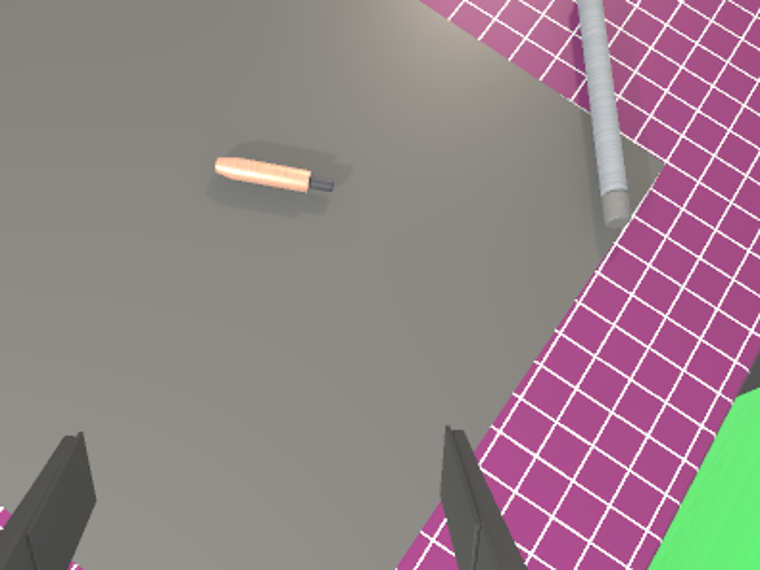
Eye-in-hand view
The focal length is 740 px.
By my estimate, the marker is 0.343 m from the camera.
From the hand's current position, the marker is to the right.
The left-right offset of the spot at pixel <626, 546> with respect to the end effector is 0.134 m right.
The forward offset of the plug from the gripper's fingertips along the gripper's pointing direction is 0.216 m.
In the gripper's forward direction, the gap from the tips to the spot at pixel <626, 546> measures 0.121 m.
